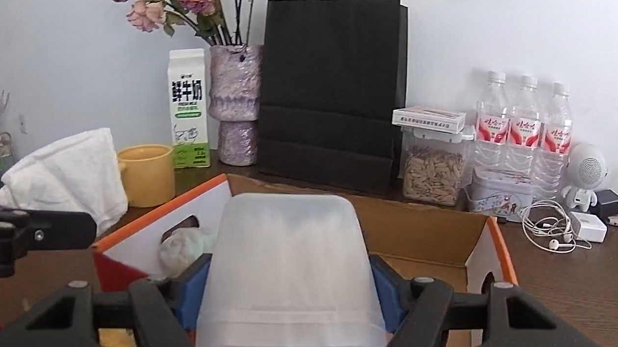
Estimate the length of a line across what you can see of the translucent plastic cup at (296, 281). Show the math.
True span ≈ 5.5 cm
Opposite edges: (206, 282), (374, 281)
Apparent span = √((374 - 206)² + (282 - 281)²) = 168 px
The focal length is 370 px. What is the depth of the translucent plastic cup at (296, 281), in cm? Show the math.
Distance = focal length · true span / apparent span = 370 · 5.5 / 168 = 12.1 cm
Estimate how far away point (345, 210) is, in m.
0.14
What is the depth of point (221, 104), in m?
0.69
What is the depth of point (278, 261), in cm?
12.0
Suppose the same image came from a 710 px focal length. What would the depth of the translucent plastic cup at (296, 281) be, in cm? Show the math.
Distance = focal length · true span / apparent span = 710 · 5.5 / 168 = 23.2 cm
